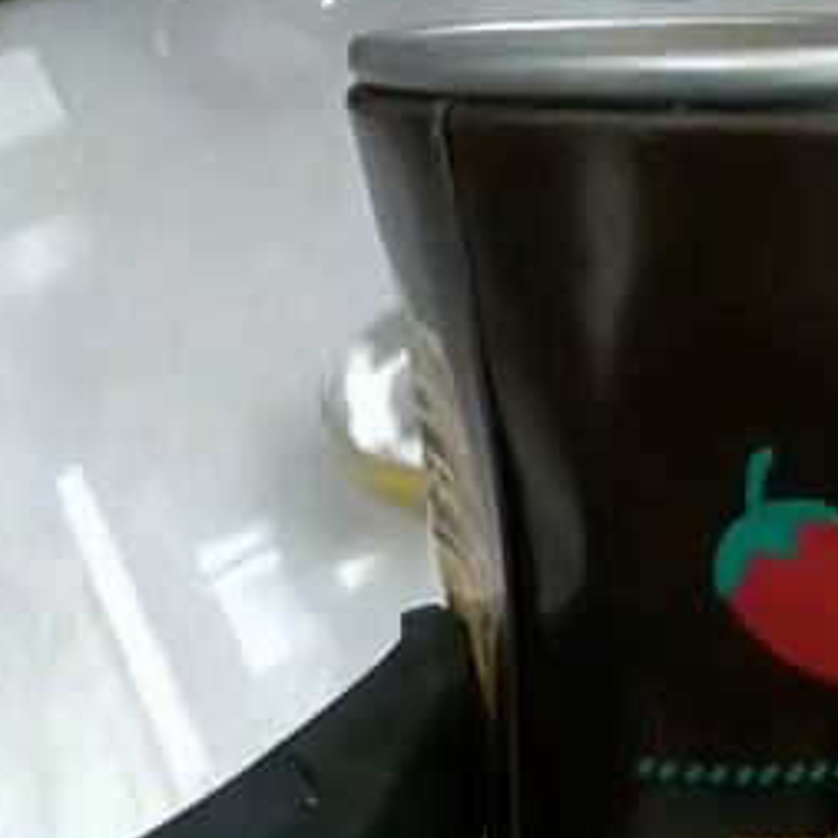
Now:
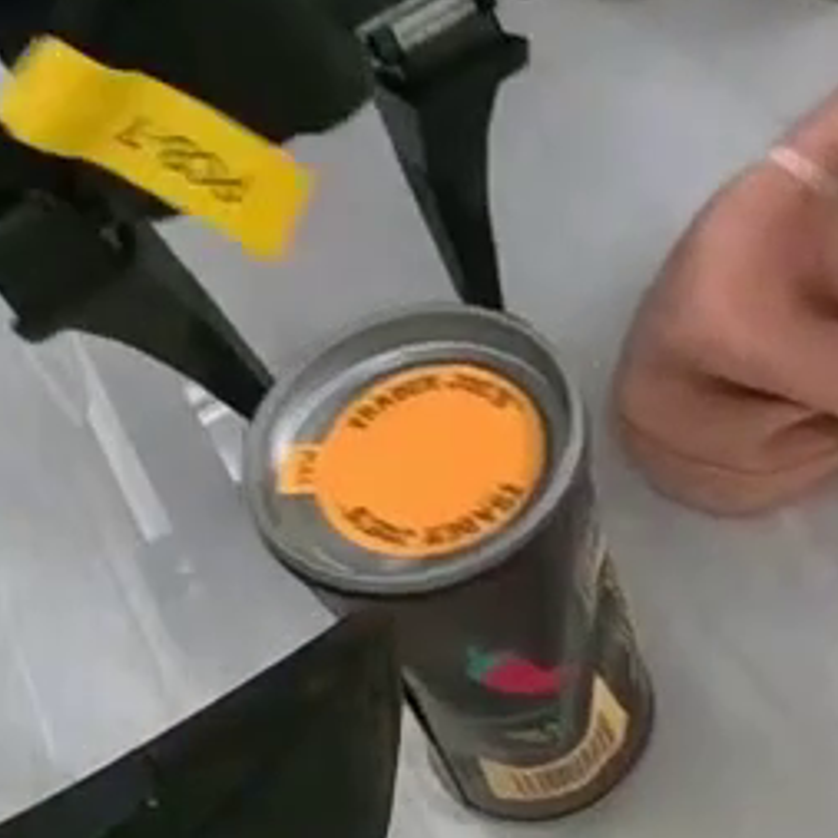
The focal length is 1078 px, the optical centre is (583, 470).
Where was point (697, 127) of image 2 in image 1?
hidden
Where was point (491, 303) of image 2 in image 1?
hidden
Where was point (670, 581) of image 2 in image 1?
hidden
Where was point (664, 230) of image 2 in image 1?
hidden
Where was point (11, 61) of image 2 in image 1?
out of view
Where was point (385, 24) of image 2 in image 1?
out of view
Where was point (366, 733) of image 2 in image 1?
on the gripper
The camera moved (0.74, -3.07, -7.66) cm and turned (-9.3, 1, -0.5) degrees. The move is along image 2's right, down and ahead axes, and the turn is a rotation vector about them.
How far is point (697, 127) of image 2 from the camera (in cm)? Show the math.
In image 1: hidden, so can't triangulate
Depth by eye ~ 33.7 cm
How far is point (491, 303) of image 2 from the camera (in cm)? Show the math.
In image 1: hidden, so can't triangulate
Depth by eye ~ 26.3 cm
